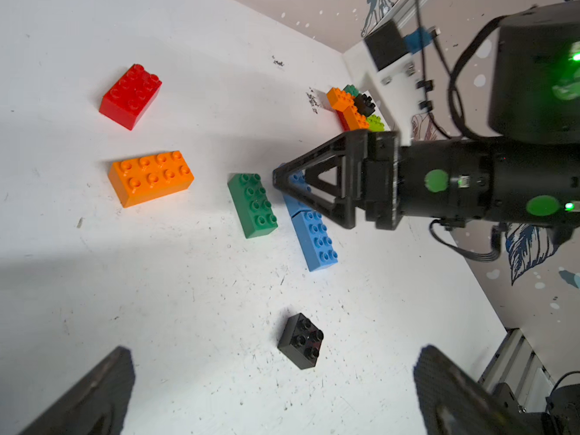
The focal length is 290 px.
With respect to the fingers, the black square at (300, 341) is located on the right.
In this image, the depth of the black square at (300, 341) is roughly 26.0 cm.
